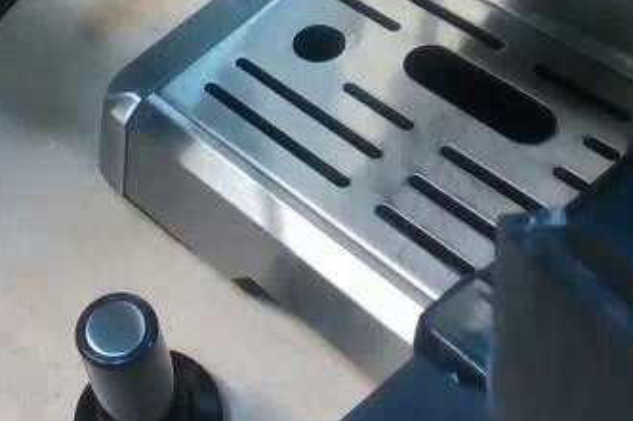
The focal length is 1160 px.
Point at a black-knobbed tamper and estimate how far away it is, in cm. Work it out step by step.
Pixel: (143, 385)
Endpoints: (82, 395), (220, 395)
Span in the image = 220 − 82 = 138 px
Actual span ≈ 4.5 cm
Depth = focal length × actual span / span in the image = 1160 × 4.5 / 138 = 37.8 cm
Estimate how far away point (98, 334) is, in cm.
33.9
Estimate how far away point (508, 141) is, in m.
0.379
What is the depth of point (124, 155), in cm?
42.3
